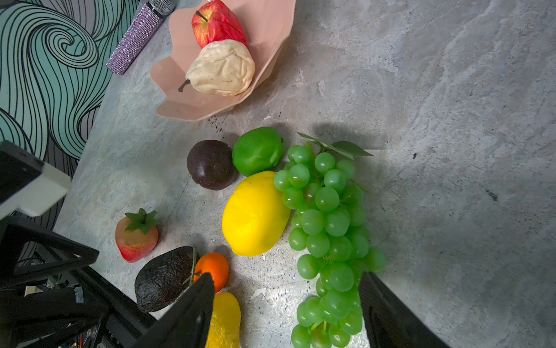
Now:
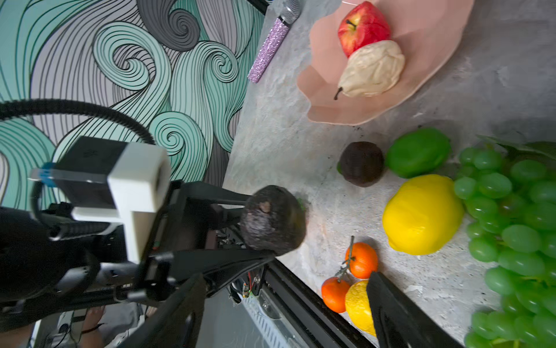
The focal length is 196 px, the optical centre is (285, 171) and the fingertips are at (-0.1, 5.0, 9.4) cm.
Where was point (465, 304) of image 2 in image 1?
[296, 296]
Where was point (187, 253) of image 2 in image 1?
out of view
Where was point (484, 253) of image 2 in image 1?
[297, 242]
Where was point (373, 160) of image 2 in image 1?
[220, 159]
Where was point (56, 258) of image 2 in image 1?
out of view
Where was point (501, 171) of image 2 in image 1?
[309, 163]
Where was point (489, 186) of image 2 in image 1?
[294, 176]
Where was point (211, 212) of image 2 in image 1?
out of view
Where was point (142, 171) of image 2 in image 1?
out of view
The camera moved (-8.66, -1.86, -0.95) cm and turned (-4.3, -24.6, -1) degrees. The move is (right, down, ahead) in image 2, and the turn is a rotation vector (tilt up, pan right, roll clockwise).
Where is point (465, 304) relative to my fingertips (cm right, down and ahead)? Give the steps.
Match in image 1: (296, 296)
Lens distortion: small
Without the rotation = (296, 296) rotated by (4.3, 24.6, 1) degrees = (383, 291)
Disparity in x = 383 - 465 = -82 px
Pixels from centre = 383 - 285 = 98 px
Depth = (focal length * move right - pixels from centre * move ahead) / disparity = (196 * (-8.66) - 98 * (-0.95)) / (-82) = (-1697.36 - (-93.1)) / (-82) = -1604.26 / (-82) = 19.6 cm
Right of the camera: about 18.0 cm
Down from the camera: about 12.5 cm
Offset = (right, down, depth) - fingertips = (18.0, 12.5, 19.6) - (-0.1, 5.0, 9.4) = (18.1, 7.5, 10.2) cm
If I closed now, would that point be between the fingertips? no
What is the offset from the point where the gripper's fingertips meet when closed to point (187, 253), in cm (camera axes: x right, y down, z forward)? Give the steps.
Match in image 1: out of view, so can't triangulate
Estimated depth: about 15.2 cm
Right of the camera: about -7.7 cm
Down from the camera: about 6.0 cm
Offset = (right, down, depth) - fingertips = (-7.7, 6.0, 15.2) - (-0.1, 5.0, 9.4) = (-7.6, 1.0, 5.8) cm
If I closed now, would that point be between the fingertips? no
